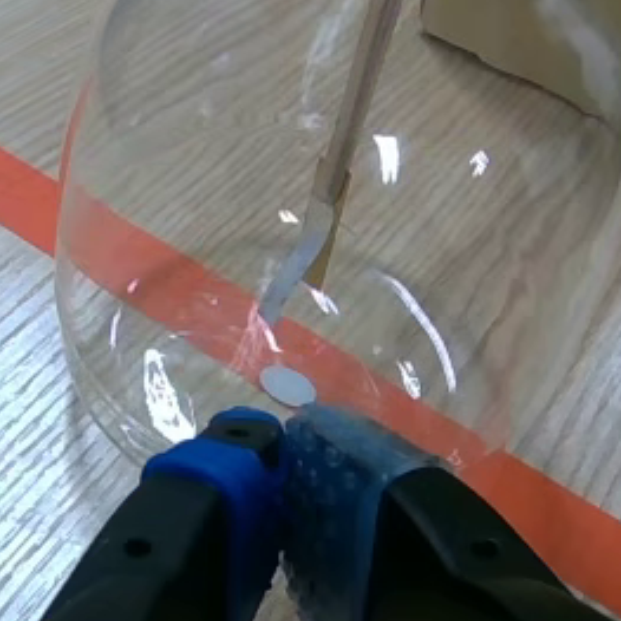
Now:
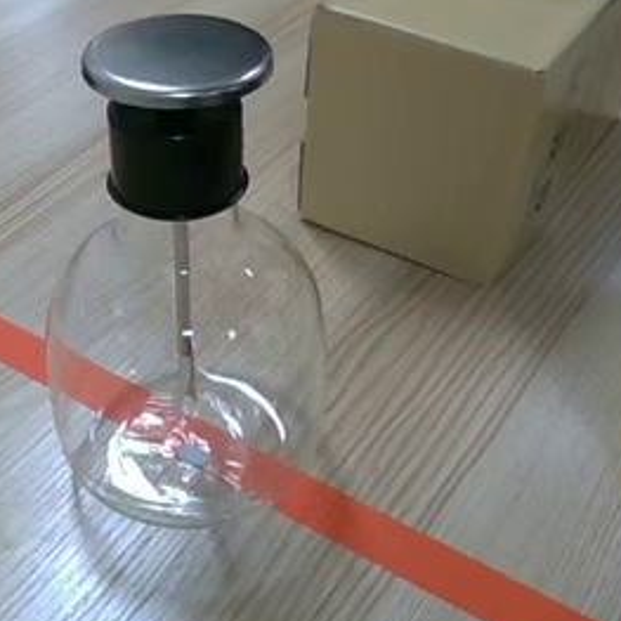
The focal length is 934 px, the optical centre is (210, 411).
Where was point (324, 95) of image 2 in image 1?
out of view
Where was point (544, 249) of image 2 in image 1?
out of view
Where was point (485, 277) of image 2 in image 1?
out of view
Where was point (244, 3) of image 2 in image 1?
out of view
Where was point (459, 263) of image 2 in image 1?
out of view
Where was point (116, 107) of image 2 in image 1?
out of view
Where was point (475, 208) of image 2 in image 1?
out of view
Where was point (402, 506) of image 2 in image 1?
out of view
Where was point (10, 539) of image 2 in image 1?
out of view
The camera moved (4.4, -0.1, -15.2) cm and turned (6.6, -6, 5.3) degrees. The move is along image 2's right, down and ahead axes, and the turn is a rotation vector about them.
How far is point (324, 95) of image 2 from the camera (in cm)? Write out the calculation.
Same point in image 1: out of view, so can't triangulate
Estimated depth ~ 38.9 cm
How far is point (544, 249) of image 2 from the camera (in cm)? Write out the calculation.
Same point in image 1: out of view, so can't triangulate
Estimated depth ~ 42.3 cm
